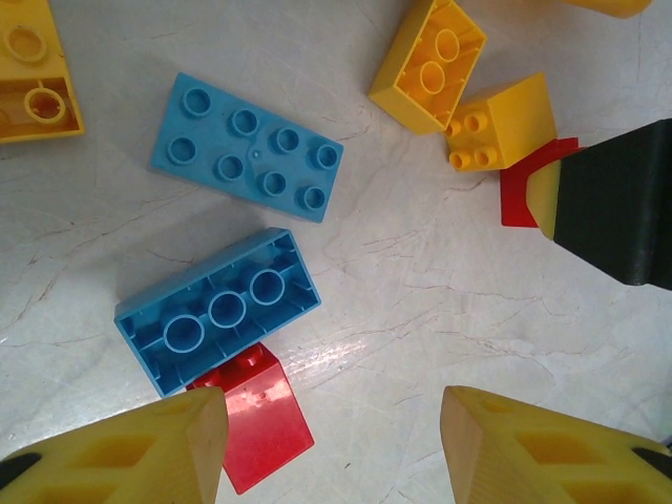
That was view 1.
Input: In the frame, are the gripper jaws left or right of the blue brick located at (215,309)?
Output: right
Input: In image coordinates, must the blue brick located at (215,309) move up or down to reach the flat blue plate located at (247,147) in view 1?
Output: up
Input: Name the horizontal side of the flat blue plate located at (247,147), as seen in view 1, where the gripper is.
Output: right
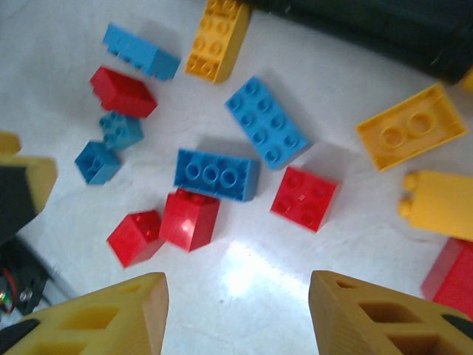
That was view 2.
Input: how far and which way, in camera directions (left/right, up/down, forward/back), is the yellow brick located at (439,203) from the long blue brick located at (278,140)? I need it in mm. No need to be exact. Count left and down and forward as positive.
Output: (-77, 39, -51)
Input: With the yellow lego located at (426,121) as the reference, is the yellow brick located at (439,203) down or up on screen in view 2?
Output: down
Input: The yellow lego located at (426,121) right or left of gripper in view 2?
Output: right
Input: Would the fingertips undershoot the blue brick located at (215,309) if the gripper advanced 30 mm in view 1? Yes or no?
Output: Yes.
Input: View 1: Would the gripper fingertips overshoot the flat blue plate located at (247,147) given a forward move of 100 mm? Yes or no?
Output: Yes.
